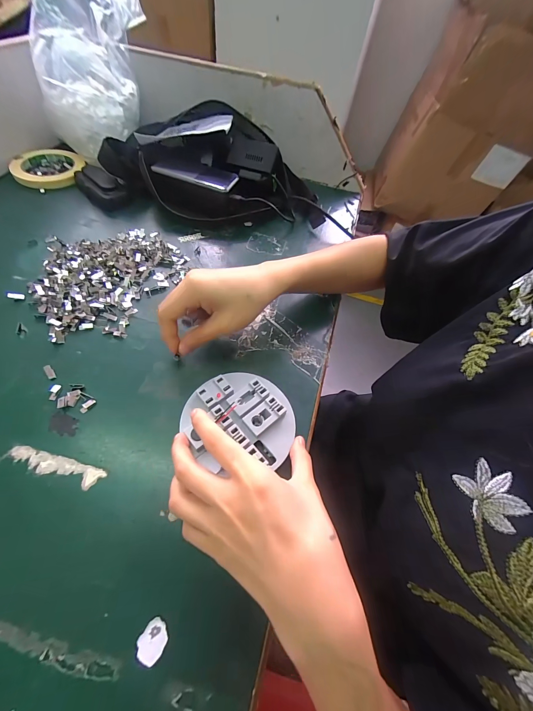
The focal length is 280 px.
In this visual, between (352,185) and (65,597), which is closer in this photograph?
(65,597)

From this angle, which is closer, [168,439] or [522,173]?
[168,439]

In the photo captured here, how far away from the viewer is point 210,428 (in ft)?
0.669

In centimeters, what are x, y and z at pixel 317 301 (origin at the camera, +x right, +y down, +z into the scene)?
(6.9, -7.3, 37.6)

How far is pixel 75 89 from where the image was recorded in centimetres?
41.2

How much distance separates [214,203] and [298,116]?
0.217 meters

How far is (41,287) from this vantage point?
331mm

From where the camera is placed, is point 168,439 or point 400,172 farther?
point 400,172

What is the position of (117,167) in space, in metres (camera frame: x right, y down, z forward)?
(-0.234, -0.294, 0.435)

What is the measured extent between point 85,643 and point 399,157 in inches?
60.17

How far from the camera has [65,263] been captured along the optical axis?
0.347 metres

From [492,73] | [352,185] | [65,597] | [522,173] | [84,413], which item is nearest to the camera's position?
[65,597]

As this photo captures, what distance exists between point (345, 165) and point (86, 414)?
1.850ft

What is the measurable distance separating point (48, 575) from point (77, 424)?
0.110 meters

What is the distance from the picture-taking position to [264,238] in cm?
43.2

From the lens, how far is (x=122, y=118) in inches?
17.68

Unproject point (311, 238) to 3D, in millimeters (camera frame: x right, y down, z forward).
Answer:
(73, -190, 450)

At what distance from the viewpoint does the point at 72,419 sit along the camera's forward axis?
256mm

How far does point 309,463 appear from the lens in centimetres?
22.7

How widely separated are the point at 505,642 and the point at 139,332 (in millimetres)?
364

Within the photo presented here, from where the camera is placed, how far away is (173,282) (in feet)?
1.186

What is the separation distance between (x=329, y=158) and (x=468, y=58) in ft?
2.902

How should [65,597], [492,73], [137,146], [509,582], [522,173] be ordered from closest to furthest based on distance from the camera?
[509,582] → [65,597] → [137,146] → [492,73] → [522,173]
